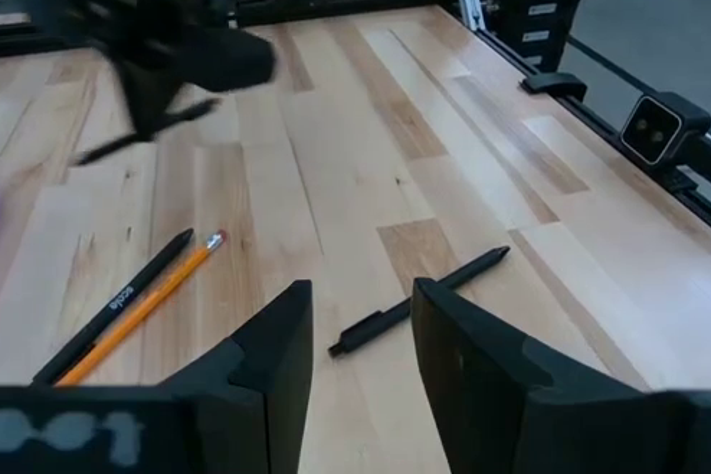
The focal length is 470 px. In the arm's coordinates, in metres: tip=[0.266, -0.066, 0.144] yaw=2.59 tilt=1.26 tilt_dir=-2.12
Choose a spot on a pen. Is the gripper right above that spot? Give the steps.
Pen: pixel (136, 131)
Going straight down, the gripper lands: below the picture
Offset right in the picture ≈ -0.159 m
Offset up in the picture ≈ 0.252 m
Picture right, in the arm's axes = (cos(yaw), sin(yaw)) = (cos(2.59), sin(2.59)) = (-0.852, 0.524)
Picture up, in the arm's axes = (-sin(yaw), cos(yaw)) = (-0.524, -0.852)
Move = offset right × picture right + offset up × picture up = -0.159 × (-0.852, 0.524) + 0.252 × (-0.524, -0.852) = (0.003, -0.298) m
New position = tip + move = (0.266, -0.066) + (0.003, -0.298) = (0.269, -0.364) m
Length of the move = √(0.003² + (-0.298)²) = 0.298 m
Lined up (within 0.02 m)? 0.298 ≥ 0.02, so no
